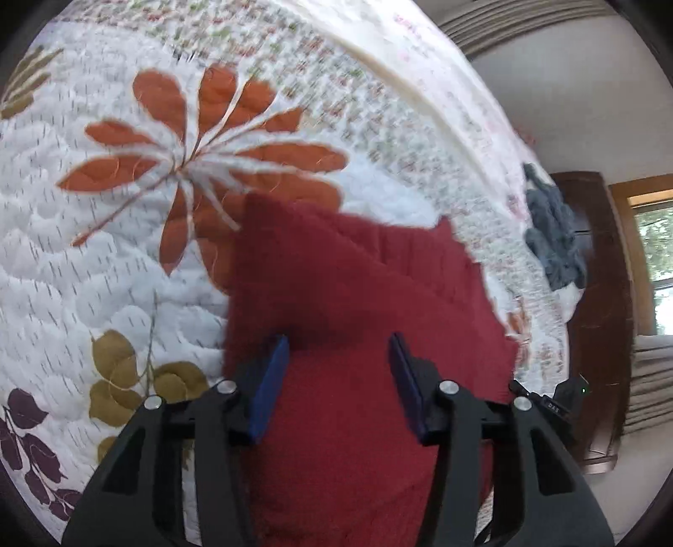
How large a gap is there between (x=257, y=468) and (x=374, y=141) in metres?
0.267

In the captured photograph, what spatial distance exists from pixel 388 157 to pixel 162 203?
0.205 meters

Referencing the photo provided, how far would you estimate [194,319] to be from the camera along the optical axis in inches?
3.90

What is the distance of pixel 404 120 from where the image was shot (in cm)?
26.9

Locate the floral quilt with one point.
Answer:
(105, 261)

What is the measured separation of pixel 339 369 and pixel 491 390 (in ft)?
0.888

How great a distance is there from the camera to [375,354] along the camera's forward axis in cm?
15.5

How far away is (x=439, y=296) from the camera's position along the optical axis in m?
0.222

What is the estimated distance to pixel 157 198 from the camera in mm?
94

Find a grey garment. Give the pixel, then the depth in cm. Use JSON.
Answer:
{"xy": [551, 240], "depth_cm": 72.7}

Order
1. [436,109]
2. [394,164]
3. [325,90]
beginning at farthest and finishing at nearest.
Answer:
[436,109], [394,164], [325,90]

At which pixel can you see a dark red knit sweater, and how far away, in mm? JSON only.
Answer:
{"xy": [345, 286], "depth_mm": 143}

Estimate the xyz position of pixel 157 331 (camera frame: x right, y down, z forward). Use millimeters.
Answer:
(-76, 23, 86)

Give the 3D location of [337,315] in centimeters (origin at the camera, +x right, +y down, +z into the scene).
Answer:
(-0.1, 2.1, 14.0)

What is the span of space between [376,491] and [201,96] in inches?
11.10

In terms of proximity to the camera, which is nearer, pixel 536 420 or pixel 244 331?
pixel 536 420

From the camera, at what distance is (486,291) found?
34.7cm

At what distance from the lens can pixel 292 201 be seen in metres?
0.145

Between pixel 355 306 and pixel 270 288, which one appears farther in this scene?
pixel 355 306

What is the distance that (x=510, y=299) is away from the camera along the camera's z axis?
0.432m
